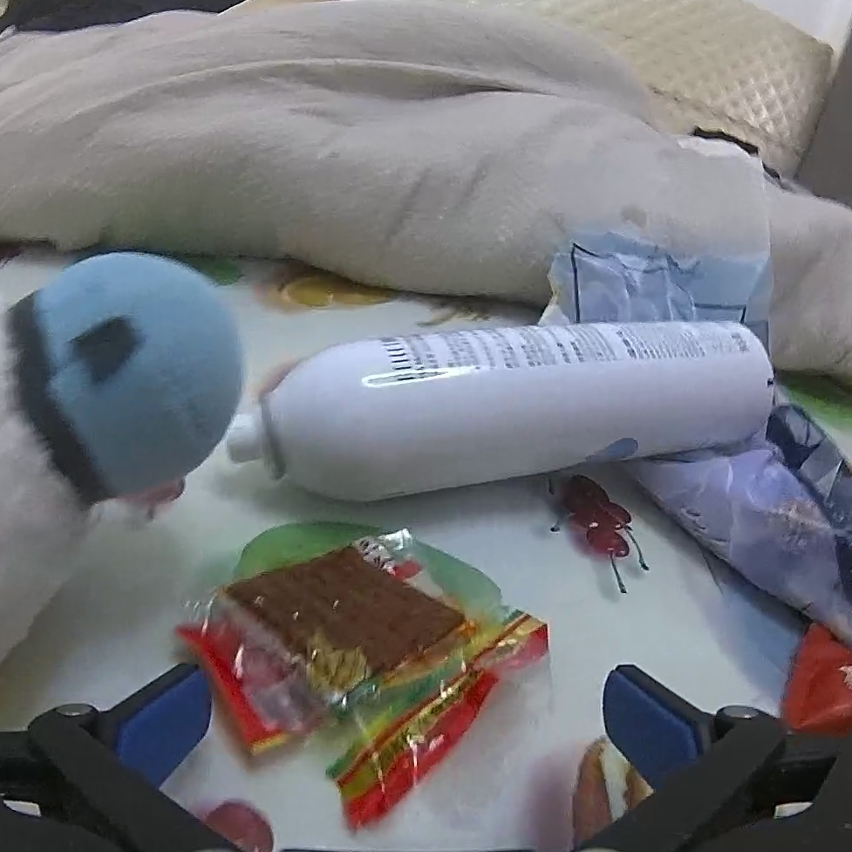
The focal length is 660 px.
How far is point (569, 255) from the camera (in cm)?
34.2
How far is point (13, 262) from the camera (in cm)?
33.4
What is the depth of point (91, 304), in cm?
12.2
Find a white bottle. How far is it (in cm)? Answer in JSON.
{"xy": [373, 419], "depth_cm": 21.1}
